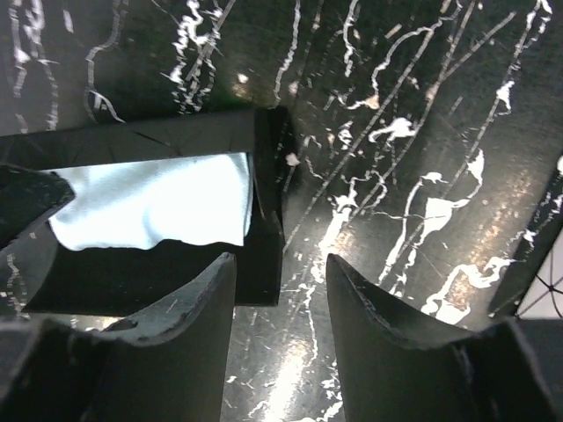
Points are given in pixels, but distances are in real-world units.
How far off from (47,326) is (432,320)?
0.074 metres

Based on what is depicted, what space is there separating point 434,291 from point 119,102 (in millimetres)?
207

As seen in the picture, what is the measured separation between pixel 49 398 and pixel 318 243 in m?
0.168

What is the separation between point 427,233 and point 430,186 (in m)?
0.025

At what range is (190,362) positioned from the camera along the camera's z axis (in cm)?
7.5

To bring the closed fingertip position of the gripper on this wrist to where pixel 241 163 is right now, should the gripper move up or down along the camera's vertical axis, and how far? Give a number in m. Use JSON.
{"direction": "up", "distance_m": 0.045}

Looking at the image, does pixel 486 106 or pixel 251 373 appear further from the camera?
pixel 251 373

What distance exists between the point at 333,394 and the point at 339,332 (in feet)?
0.467

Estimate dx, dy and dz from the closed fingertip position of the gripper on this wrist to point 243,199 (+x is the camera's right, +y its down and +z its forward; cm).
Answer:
(-2.0, -2.7, 2.9)

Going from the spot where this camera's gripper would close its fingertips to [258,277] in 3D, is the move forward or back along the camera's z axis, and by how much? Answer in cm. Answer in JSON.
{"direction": "forward", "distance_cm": 4.3}

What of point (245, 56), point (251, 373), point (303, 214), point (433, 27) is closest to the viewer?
point (433, 27)

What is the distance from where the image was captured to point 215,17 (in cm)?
16.9

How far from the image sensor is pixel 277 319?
8.71 inches

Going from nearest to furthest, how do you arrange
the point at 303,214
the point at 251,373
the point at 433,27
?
the point at 433,27 < the point at 303,214 < the point at 251,373

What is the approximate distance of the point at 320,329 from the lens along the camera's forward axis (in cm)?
21.7

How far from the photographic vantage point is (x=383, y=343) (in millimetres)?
68

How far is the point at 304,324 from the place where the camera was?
0.218 meters

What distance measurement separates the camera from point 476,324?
19.3 centimetres

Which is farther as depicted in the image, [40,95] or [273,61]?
[40,95]

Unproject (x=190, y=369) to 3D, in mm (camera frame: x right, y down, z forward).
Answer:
(-21, 34, 75)

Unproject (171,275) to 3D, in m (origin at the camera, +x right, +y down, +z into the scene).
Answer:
(-0.066, 0.035, 0.200)

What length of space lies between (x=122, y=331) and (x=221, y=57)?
0.148 m

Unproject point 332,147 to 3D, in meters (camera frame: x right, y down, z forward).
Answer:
(0.024, -0.035, 0.178)

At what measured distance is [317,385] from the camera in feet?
0.763

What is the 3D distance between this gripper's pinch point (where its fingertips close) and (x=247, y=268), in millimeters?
51

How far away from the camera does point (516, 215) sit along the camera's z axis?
0.170 m

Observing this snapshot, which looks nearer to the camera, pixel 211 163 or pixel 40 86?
pixel 211 163
